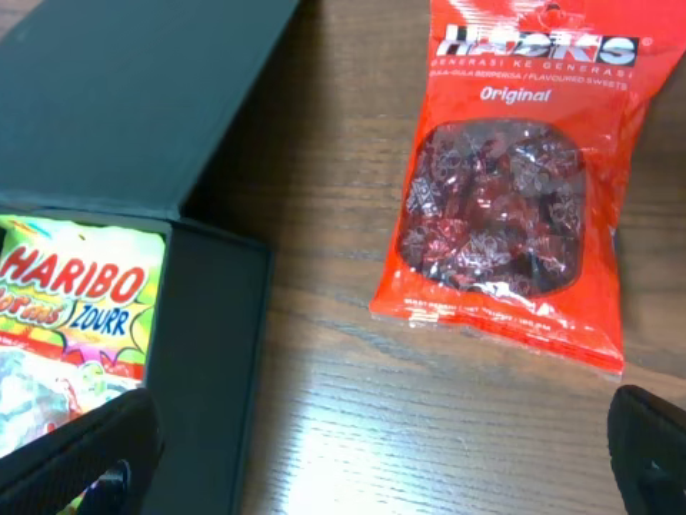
Prompt: How long would a straight line from the point at x=422, y=355 to the Haribo packet @ x=59, y=336 be (cm)? Answer in a sentence.
Response: A straight line from the point at x=422, y=355 to the Haribo packet @ x=59, y=336 would be 20.0 cm long.

Prompt: What's the camera's distance to the point at x=282, y=263 (cm)? Answer in a sentence.
Response: The point at x=282, y=263 has a depth from the camera of 25.6 cm.

Prompt: Which is at less depth: the point at x=422, y=355 or the Haribo packet @ x=59, y=336? Answer in a sentence.
Response: Comparing the point at x=422, y=355 and the Haribo packet @ x=59, y=336, the smaller distance from the camera belongs to the point at x=422, y=355.

Prompt: Report the point-to-point distance between the point at x=566, y=89 and the point at x=282, y=263. Report lengths in cm. Answer in a sentence.
Response: From the point at x=566, y=89 to the point at x=282, y=263 it is 16.2 cm.

